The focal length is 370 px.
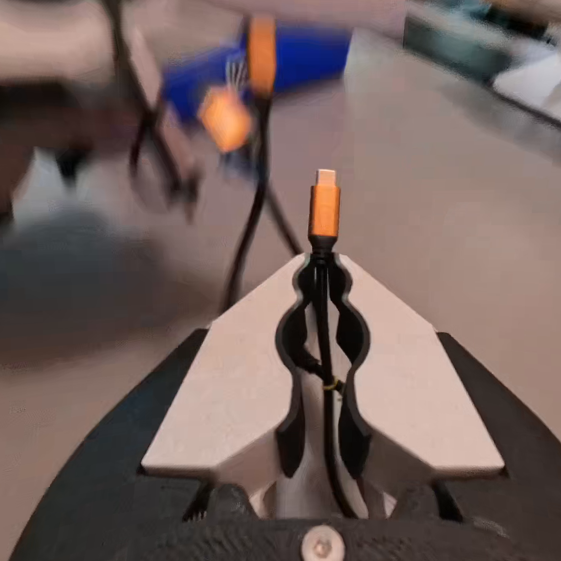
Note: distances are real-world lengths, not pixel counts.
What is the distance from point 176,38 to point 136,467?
0.145 meters

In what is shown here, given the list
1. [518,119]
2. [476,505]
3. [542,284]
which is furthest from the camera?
[518,119]

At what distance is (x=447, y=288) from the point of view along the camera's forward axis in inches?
8.89

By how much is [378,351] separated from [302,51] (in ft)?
1.257

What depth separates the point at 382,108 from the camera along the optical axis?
0.372 m

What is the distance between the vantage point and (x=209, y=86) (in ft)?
1.150

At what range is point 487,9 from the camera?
223.5cm

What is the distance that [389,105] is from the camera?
0.376 meters

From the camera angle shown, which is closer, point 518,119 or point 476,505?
point 476,505

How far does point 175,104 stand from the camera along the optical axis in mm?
341

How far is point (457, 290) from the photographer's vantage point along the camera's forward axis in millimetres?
224

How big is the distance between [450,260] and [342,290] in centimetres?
15.8

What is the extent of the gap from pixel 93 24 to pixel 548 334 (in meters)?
0.260

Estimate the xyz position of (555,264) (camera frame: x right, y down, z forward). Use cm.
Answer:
(19.1, -1.0, 23.3)

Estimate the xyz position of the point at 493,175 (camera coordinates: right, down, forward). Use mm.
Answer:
(184, -88, 297)

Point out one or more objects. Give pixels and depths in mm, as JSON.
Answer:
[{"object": "orange metal-sleeved USB-C plug", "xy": [325, 210], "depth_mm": 141}]

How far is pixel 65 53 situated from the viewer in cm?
13.5

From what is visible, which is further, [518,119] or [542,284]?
[518,119]
